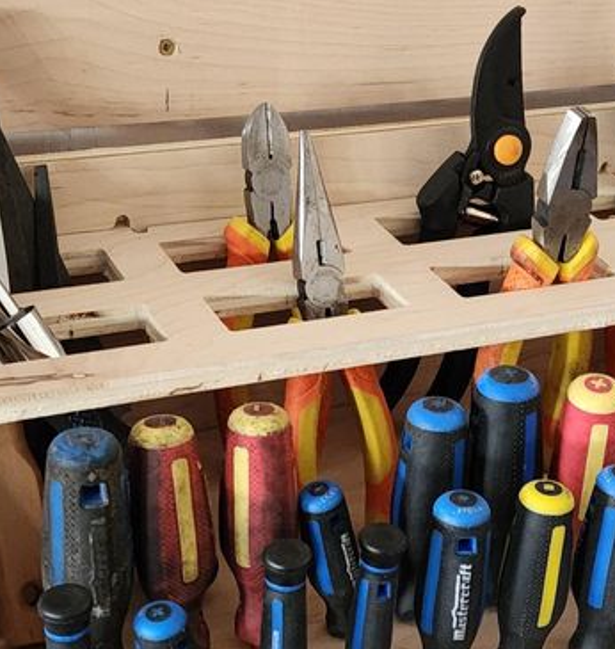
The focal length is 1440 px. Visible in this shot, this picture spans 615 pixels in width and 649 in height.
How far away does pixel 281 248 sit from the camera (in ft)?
3.07

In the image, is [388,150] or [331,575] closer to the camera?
[331,575]

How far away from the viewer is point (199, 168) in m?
0.98

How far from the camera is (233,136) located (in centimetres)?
104

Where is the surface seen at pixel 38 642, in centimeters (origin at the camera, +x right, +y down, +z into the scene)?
(-16, 19, 87)

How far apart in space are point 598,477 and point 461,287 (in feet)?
0.56

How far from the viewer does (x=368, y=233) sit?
0.96 metres

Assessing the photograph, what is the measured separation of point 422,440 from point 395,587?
3.5 inches

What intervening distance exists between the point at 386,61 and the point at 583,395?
318 millimetres

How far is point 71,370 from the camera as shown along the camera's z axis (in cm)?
76

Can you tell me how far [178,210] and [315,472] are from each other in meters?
0.20

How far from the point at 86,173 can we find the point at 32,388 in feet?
0.84

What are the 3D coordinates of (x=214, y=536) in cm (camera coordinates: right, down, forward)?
(-6, 13, 86)

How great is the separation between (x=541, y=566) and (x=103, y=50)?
0.45 metres

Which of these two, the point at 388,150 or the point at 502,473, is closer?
the point at 502,473

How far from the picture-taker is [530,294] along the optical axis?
857 millimetres

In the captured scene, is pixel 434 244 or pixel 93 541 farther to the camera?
pixel 434 244

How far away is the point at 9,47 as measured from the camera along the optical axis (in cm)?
94

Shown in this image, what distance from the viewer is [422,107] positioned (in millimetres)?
1103

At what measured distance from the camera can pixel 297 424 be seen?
92cm

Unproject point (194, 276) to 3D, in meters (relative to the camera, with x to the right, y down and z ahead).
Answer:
(-0.07, -0.03, 0.89)
